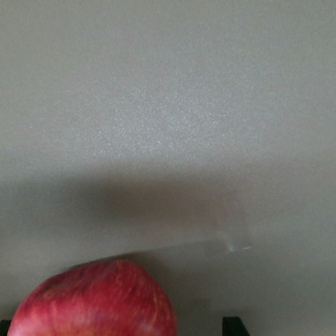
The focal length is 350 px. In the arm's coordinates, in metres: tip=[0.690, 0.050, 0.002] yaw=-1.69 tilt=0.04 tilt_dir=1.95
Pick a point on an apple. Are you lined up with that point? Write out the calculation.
Apple: pixel (90, 334)
Spot straight below the gripper: (123, 325)
Gap right in the image ≈ -0.006 m
Gap up in the image ≈ 0.018 m, ignoring height (the point only appears below the landing spot because of the viewpoint)
Image right, in the arm's axes = (cos(yaw), sin(yaw)) = (cos(-1.69), sin(-1.69)) = (-0.119, -0.993)
Image up, in the arm's axes = (-sin(yaw), cos(yaw)) = (0.993, -0.119)
Move = gap right * image right + gap up * image up = -0.006 * (-0.119, -0.993) + 0.018 * (0.993, -0.119) = (0.019, 0.004) m
New position = tip + move = (0.690, 0.050) + (0.019, 0.004) = (0.709, 0.054) m
Distance to move = sqrt(0.019^2 + 0.004^2) = 0.019 m
Lined up (within 0.02 m)? 0.019 < 0.02, so yes
